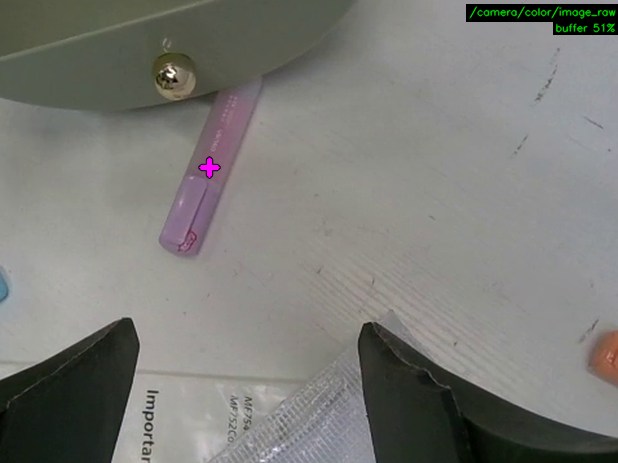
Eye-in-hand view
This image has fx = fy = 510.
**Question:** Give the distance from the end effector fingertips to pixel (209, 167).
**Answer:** ~6.5 inches

